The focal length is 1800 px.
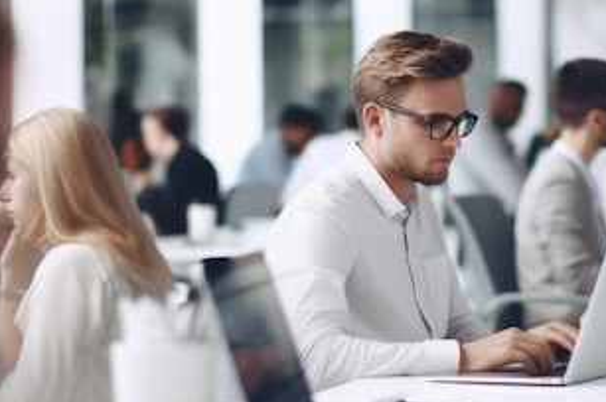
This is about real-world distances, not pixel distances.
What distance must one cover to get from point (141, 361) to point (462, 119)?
1.92 metres

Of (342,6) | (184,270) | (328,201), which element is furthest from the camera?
(342,6)

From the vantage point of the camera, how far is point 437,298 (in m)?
3.87

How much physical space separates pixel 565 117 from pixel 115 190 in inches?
102

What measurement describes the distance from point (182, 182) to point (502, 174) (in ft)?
8.66

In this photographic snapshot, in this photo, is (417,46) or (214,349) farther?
(417,46)

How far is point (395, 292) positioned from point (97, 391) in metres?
0.73

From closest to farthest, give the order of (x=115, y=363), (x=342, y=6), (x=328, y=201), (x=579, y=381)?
(x=115, y=363) < (x=579, y=381) < (x=328, y=201) < (x=342, y=6)

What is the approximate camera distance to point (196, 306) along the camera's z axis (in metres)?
1.93

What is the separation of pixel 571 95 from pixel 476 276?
675 millimetres

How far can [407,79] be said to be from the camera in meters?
3.71

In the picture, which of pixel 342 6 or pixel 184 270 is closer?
pixel 184 270

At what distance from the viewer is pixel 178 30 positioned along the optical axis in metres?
12.4

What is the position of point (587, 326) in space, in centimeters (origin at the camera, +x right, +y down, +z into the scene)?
(46, 20, 290)

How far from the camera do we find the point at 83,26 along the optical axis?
1022cm

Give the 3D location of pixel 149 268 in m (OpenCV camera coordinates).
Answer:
(-0.28, 0.12, 3.30)

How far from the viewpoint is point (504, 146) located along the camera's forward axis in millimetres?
10860

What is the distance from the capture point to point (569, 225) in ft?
17.8

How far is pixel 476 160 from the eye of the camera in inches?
419

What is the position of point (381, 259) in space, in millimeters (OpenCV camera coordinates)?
(160, 118, 3659)

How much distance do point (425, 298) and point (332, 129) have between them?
35.8 feet

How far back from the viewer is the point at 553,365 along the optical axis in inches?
124
